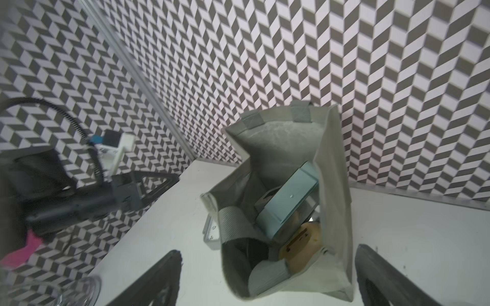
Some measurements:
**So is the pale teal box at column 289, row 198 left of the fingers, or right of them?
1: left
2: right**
2

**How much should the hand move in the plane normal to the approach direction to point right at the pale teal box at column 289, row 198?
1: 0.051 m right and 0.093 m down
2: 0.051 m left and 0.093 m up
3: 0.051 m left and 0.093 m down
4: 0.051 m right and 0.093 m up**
1

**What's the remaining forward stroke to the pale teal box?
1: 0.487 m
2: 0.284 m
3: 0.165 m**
3

